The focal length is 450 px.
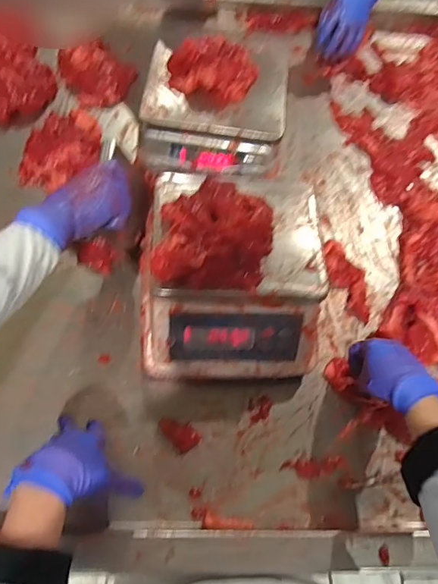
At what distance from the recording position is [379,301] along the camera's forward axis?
2.254 ft

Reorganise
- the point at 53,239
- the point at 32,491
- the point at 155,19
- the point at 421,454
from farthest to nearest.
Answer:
the point at 155,19
the point at 53,239
the point at 421,454
the point at 32,491

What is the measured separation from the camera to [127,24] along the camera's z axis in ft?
2.902

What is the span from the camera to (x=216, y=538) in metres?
0.495

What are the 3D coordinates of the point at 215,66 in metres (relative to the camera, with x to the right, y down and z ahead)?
(-0.005, -0.338, 0.666)

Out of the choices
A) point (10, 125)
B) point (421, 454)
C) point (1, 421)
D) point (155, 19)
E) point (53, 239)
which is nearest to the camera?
point (421, 454)

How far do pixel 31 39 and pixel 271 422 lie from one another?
80.3cm

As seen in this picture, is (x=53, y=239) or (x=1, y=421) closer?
(x=53, y=239)

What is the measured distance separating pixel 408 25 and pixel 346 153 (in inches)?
15.82

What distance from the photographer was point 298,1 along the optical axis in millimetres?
925

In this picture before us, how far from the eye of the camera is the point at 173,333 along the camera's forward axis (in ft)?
1.782

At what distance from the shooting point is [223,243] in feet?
1.582

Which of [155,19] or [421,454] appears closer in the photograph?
[421,454]

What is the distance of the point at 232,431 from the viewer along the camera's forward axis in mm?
579

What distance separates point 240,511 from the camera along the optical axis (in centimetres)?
53.4

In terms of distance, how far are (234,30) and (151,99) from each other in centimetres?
37.7

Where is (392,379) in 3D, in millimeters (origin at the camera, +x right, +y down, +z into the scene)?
(196, 99, 505)

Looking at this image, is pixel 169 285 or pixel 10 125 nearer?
pixel 169 285

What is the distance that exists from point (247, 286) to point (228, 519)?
0.909 ft

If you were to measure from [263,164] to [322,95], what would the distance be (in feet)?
0.872

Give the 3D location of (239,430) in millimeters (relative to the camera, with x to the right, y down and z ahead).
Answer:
(27, 180, 580)

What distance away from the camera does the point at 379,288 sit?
0.698 m

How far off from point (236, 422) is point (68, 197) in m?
0.352
